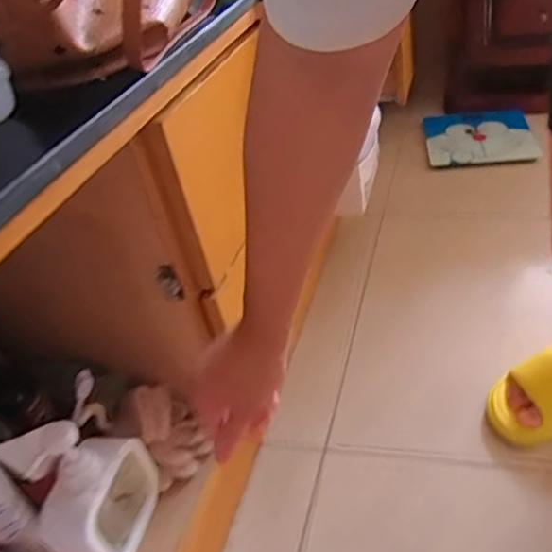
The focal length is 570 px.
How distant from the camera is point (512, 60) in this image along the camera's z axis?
4.690ft

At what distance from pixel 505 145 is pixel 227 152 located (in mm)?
950

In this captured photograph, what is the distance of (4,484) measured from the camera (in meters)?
0.610

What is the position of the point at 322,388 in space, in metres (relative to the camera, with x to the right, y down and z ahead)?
(0.080, 0.180, 0.925)

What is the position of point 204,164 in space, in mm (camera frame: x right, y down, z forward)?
(-83, -137, 708)

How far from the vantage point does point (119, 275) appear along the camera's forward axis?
2.138 ft

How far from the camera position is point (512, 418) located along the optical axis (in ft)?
2.574

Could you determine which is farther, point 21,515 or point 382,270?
point 382,270

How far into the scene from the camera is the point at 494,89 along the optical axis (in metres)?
1.478

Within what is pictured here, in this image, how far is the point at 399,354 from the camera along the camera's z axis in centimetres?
95.5

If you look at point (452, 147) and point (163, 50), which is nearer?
point (163, 50)

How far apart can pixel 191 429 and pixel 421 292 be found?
52.2cm

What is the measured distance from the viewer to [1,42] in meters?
0.441

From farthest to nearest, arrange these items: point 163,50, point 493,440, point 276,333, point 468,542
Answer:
point 493,440
point 468,542
point 163,50
point 276,333

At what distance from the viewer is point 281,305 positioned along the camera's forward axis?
448 millimetres

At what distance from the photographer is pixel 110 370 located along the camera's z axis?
30.75 inches

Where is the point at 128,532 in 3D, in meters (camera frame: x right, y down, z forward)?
(-0.152, 0.273, 0.661)

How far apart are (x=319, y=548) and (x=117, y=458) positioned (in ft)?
0.963

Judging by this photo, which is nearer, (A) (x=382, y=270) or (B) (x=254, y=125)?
(B) (x=254, y=125)

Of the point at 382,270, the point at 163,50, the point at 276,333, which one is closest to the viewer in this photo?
the point at 276,333

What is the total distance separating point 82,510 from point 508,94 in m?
1.414

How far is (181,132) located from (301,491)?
0.497 m

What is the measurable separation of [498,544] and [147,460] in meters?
0.456
